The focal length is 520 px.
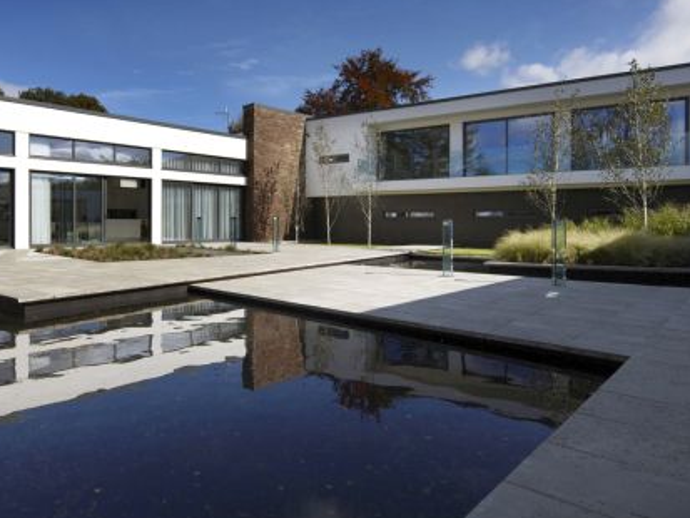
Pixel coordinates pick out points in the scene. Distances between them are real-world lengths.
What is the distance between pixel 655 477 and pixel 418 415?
161 cm

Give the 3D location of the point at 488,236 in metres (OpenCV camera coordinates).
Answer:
(5.13, -0.91, 19.97)

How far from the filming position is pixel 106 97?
111ft

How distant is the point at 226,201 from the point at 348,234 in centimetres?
561

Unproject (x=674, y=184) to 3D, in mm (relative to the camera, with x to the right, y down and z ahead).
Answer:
(9832, -2352, 17057)

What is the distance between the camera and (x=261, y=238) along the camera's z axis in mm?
22005

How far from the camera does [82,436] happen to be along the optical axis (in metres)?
3.24

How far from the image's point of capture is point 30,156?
14401mm

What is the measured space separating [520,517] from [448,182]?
18.5 meters

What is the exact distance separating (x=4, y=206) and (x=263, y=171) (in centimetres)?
1031

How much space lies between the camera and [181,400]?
156 inches

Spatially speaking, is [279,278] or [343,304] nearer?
[343,304]

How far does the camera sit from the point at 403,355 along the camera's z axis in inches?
216

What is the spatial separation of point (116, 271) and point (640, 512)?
31.2 feet

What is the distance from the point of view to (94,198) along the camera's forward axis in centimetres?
1647

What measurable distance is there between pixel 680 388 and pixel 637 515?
6.40 ft

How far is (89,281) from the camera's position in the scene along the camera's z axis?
8275mm

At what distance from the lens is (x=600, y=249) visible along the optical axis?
1251 centimetres

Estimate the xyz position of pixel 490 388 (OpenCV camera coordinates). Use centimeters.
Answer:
(116, 105, 458)

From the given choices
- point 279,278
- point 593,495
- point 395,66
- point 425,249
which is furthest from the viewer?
point 395,66

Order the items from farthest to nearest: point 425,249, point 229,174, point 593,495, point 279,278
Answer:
point 229,174, point 425,249, point 279,278, point 593,495

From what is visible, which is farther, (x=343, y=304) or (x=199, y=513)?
(x=343, y=304)

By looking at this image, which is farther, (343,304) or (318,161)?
(318,161)
